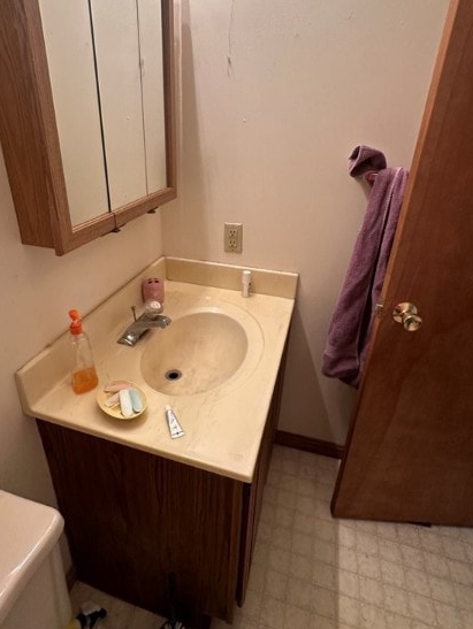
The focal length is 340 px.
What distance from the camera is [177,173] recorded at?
117cm

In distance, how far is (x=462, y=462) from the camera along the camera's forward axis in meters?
1.27

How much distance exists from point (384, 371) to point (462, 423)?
0.32m

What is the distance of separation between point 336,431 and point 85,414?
1180mm

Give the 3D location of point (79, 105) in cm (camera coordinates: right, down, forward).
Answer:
(-33, -44, 64)

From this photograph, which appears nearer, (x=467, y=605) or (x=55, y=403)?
(x=55, y=403)

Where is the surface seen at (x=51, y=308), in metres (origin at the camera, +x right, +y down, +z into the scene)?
(-0.46, -0.02, 0.80)

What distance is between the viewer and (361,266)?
3.65 feet

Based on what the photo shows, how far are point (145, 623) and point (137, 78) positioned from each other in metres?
1.60

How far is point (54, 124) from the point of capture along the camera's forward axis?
0.56 meters

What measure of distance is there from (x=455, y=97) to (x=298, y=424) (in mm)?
1363

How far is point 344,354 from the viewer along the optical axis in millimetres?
1249

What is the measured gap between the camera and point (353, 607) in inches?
48.7

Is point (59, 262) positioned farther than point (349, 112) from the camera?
No

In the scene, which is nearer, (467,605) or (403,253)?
(403,253)

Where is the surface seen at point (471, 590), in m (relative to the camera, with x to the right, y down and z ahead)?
(0.77, 0.90, 1.32)

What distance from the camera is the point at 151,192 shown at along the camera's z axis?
981 millimetres

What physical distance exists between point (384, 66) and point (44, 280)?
1.08 meters

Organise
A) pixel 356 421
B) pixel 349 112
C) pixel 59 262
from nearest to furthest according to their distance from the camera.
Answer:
pixel 59 262, pixel 349 112, pixel 356 421

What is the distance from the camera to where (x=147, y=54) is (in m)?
0.82

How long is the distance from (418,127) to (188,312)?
91 cm

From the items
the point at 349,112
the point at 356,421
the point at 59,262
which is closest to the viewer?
the point at 59,262

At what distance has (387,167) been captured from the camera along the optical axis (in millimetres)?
1041
